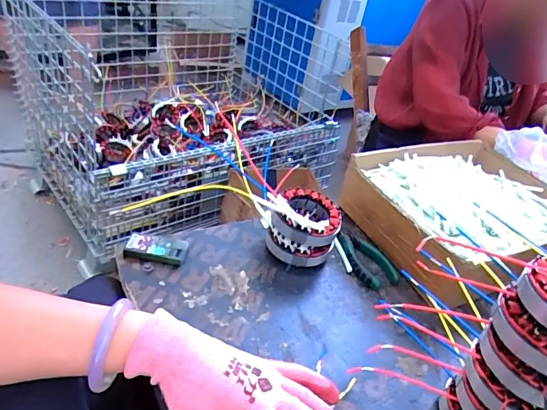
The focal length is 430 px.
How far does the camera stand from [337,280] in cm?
53.9

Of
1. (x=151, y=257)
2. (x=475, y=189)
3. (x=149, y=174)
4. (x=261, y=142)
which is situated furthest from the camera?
(x=261, y=142)

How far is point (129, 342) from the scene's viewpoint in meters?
0.327

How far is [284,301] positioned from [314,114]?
115.0cm

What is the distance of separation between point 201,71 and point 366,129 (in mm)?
949

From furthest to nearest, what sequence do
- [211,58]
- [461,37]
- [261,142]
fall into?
[211,58]
[261,142]
[461,37]

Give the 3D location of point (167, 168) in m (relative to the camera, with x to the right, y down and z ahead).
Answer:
(-0.266, -0.093, 1.115)

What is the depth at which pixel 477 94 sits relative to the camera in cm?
97.1

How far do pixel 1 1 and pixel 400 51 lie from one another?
107.5 cm

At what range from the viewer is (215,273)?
1.688ft

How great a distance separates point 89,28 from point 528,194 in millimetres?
1440

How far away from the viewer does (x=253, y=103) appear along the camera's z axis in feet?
5.346

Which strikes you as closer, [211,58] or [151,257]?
[151,257]

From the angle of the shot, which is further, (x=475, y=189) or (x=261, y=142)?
(x=261, y=142)

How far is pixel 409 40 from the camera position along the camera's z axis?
1.006 m

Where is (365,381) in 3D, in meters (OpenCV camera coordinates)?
(0.094, 0.180, 0.434)

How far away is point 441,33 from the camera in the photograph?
2.994 ft

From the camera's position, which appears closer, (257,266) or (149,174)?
(257,266)

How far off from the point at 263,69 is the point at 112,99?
0.557 m

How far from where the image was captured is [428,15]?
2.937ft

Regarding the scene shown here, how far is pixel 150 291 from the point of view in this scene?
48.5 centimetres

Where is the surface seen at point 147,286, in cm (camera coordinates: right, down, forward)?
(-13.7, 8.9, 48.7)

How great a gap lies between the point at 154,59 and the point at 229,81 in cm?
30.6
